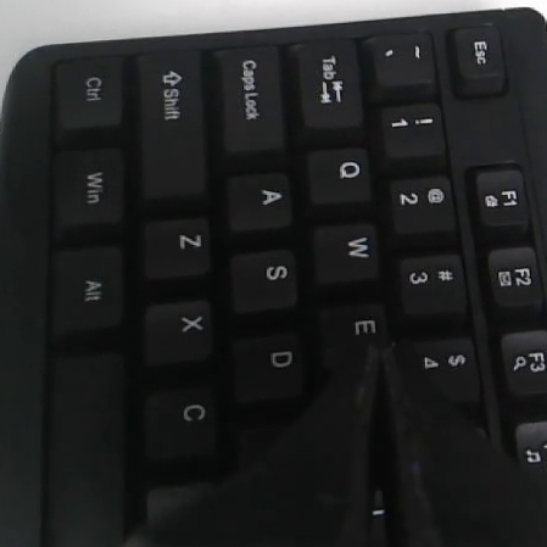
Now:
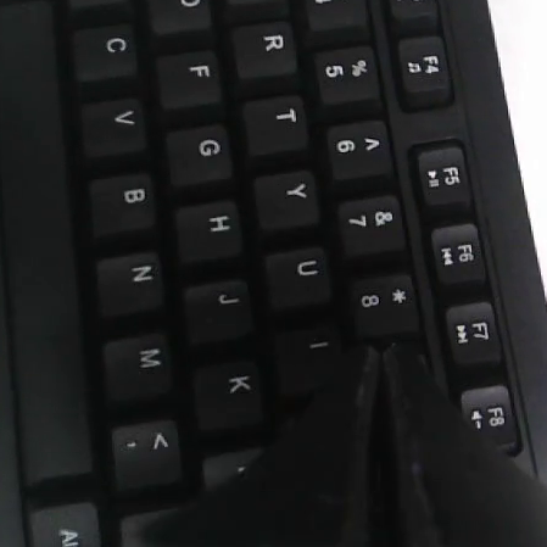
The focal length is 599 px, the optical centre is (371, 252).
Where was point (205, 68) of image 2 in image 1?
hidden
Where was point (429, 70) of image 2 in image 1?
out of view
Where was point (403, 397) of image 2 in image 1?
on the gripper
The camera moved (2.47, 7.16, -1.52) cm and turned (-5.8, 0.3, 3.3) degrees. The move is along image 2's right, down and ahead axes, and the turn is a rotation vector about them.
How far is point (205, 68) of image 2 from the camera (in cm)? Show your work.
In image 1: hidden, so can't triangulate
Estimated depth ~ 14.2 cm
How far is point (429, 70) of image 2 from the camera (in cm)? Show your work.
In image 1: out of view, so can't triangulate
Estimated depth ~ 14.4 cm
